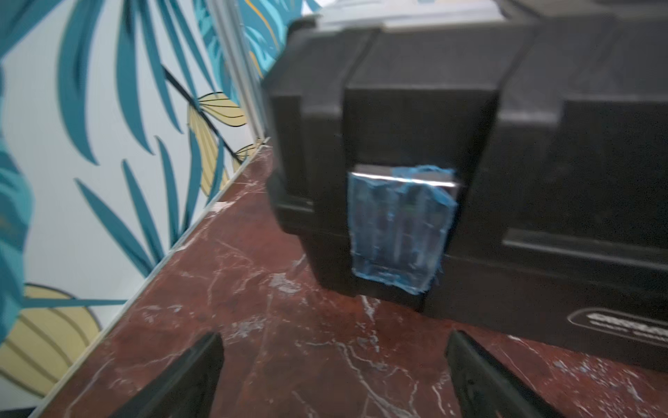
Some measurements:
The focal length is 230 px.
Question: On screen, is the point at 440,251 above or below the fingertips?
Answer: above

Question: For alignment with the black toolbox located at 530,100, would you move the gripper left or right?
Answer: right

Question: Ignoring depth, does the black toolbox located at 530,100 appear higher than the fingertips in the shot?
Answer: yes

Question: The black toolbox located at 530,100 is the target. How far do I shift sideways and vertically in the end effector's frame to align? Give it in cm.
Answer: 6.1 to the right, then 8.3 up

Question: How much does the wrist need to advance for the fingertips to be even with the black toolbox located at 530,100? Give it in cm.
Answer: 1.7

